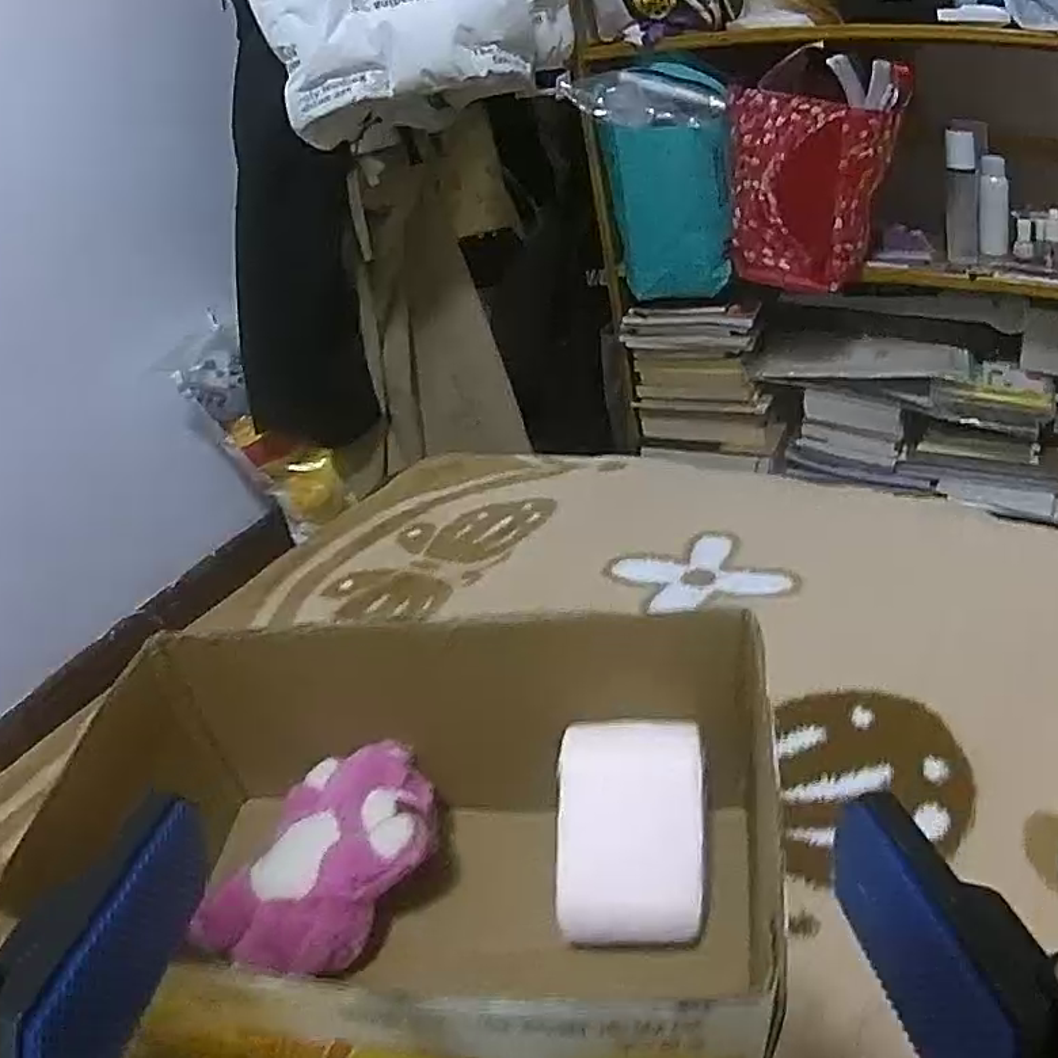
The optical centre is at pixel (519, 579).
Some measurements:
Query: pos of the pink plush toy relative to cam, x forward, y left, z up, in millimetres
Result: [294, 75, -111]
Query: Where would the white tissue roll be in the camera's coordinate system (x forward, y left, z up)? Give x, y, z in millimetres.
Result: [272, -38, -90]
